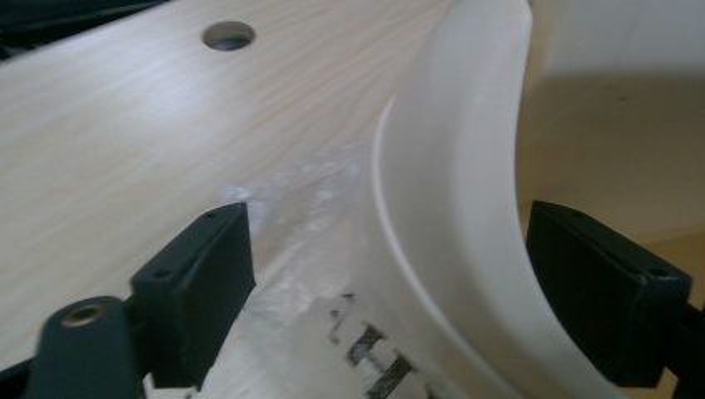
What's the distance between the surface at (330, 258) and the surface at (220, 291)? (in inches) Digits only.
=> 5.5
Identify whichever of the surface at (220, 373) and the surface at (90, 310) lies farther from the camera.
=> surface at (220, 373)
Depth estimate for the surface at (137, 24), please. (in inches) Digits only.
=> 13.3
How far into the scene is the surface at (220, 291), counting from the camera? (in inches) Digits only.
=> 3.1
